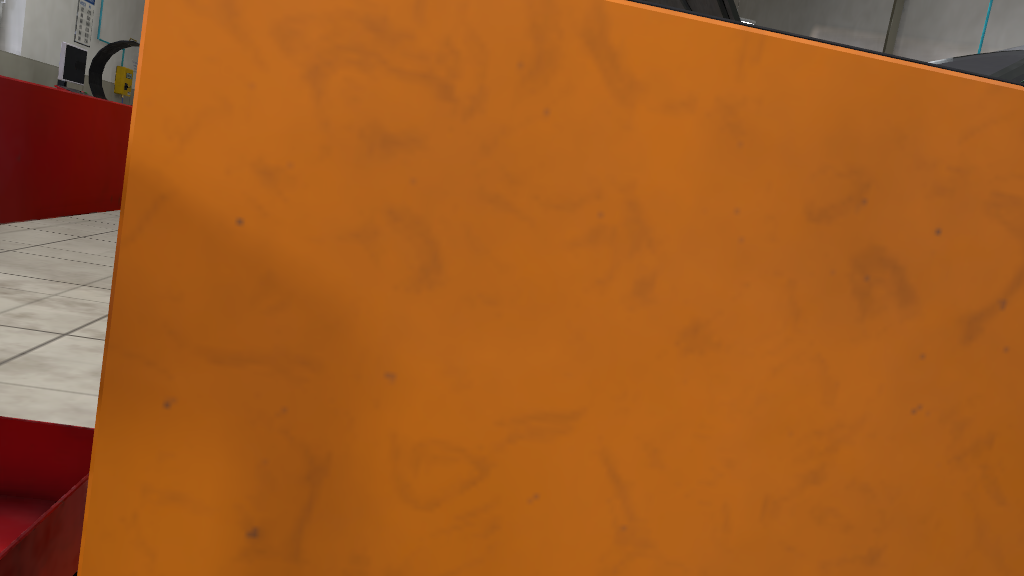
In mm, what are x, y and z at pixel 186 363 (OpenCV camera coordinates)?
(-175, 41, 430)

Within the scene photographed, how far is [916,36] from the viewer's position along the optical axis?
8.623 meters

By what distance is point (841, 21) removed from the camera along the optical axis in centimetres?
1031.4

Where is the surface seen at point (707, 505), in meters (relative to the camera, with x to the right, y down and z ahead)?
(0.116, 0.129, 0.476)

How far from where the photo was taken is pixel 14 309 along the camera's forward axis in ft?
9.598

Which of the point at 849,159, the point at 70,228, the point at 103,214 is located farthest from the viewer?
the point at 103,214

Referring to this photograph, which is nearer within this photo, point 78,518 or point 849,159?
point 849,159

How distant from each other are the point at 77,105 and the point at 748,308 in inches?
16.34

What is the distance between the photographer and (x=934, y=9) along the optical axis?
8.382 meters

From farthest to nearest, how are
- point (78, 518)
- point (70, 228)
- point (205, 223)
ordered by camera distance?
point (70, 228) → point (78, 518) → point (205, 223)

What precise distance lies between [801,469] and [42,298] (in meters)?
3.373

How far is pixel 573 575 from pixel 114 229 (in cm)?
576.8

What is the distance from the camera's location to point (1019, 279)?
0.477 metres

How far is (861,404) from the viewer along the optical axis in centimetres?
47.7

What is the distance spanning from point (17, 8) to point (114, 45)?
0.904 m

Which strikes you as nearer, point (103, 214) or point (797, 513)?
point (797, 513)

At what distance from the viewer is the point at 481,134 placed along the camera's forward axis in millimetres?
430

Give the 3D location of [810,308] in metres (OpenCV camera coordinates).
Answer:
(0.174, 0.012, 0.465)

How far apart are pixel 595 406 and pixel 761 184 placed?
0.157 m

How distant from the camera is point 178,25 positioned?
40.6 cm

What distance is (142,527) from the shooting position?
440 mm

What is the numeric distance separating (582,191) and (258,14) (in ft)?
0.631

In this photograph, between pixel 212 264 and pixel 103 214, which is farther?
pixel 103 214
